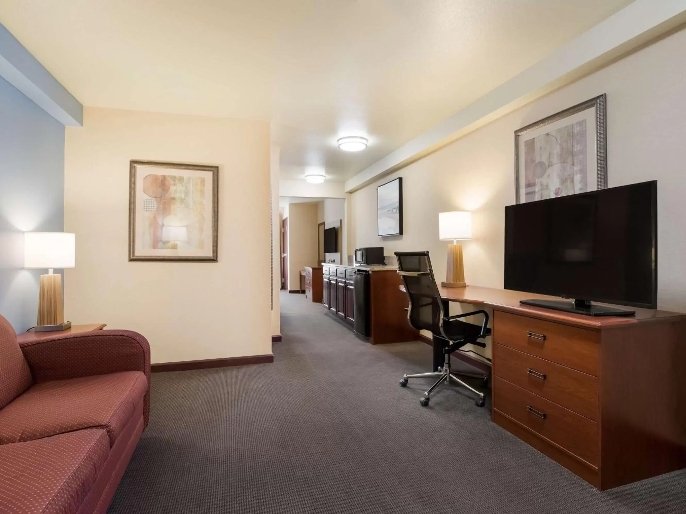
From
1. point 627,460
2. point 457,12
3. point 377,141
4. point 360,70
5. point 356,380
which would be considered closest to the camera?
point 627,460

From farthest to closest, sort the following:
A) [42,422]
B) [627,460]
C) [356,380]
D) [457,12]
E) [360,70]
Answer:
[356,380] > [360,70] > [457,12] > [627,460] > [42,422]

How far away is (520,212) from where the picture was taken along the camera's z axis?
2.43 metres

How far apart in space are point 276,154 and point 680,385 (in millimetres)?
4305

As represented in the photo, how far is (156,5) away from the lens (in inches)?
77.9

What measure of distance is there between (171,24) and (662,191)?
2.88 metres

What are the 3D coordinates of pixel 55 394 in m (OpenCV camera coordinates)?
(-1.30, 0.62, 1.69)

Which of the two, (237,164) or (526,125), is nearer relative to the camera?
(526,125)

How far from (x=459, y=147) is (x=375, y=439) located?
2.92 m

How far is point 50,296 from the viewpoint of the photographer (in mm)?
2498

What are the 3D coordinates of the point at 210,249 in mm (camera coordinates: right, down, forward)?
(-1268, -70, 3587)

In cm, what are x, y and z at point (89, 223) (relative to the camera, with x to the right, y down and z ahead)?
(-224, -30, 333)

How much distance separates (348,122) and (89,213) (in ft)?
8.44

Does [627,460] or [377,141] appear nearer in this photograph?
[627,460]

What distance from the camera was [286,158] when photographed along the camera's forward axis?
17.4ft

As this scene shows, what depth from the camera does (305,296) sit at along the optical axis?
9.63m

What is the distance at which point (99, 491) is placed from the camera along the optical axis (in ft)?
4.37

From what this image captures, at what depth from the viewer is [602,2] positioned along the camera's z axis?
201 centimetres

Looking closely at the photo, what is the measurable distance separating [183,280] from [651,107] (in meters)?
3.69

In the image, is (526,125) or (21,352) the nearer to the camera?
(21,352)

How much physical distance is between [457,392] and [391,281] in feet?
6.02

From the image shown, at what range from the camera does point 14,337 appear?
1.86 metres

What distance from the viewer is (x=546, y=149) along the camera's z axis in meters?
2.75
